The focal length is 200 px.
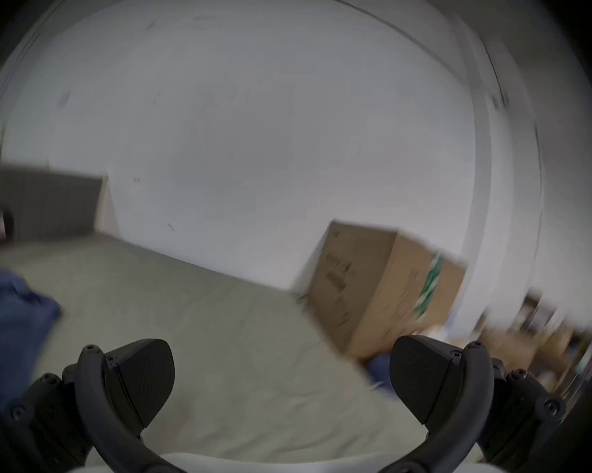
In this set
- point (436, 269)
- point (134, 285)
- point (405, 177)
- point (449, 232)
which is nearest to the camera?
point (134, 285)

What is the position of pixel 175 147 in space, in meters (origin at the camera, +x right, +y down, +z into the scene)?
(-0.710, -0.543, 0.971)

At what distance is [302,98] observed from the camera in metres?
1.07

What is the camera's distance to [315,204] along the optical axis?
1184 millimetres

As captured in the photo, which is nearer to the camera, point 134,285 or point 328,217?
point 134,285

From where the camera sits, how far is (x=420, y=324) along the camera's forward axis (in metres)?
0.70

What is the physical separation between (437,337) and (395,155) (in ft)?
3.87

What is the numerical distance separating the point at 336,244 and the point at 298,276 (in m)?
0.33

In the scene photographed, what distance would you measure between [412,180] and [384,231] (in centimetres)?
92.2

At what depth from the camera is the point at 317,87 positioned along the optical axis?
3.545ft

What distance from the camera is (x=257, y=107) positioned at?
40.69 inches

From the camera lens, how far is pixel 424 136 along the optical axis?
1277 millimetres

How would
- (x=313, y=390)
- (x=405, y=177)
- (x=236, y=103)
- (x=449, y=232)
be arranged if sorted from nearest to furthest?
(x=313, y=390) → (x=236, y=103) → (x=405, y=177) → (x=449, y=232)

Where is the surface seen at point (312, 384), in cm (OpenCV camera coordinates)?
(5.2, 41.3, 45.3)

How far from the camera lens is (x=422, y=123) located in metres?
1.26

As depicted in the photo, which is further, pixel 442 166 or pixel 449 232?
pixel 449 232

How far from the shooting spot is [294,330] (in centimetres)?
73.3

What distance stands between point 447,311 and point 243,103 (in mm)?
1588

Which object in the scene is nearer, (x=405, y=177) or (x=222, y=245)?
(x=222, y=245)

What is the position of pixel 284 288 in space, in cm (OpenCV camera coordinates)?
(-7.0, 32.4, 121.1)

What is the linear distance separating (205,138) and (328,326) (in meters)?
1.20

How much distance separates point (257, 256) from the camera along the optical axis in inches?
45.37

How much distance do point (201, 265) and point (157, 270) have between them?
32.8 centimetres
